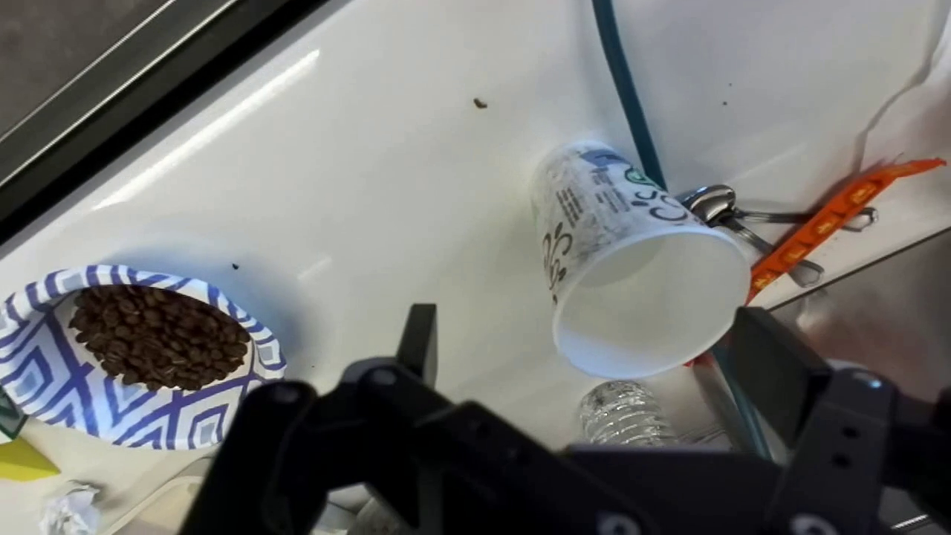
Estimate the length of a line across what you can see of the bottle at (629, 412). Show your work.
True size ≈ 6.4 cm
Endpoints: (579, 411), (662, 414)
Size in the image = √((662 - 579)² + (414 - 411)²) = 83 px
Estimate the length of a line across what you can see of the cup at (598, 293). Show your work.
True size ≈ 8.4 cm
Endpoints: (557, 348), (672, 197)
Size in the image = √((672 - 557)² + (348 - 197)²) = 190 px
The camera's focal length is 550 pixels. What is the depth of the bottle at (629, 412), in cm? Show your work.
Depth = focal length × true size / size in the image = 550 × 6.4 / 83 = 42.4 cm
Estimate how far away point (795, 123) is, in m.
0.33
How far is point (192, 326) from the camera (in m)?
0.34
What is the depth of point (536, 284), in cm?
37.3
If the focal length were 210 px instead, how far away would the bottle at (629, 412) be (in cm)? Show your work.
Depth = focal length × true size / size in the image = 210 × 6.4 / 83 = 16.2 cm
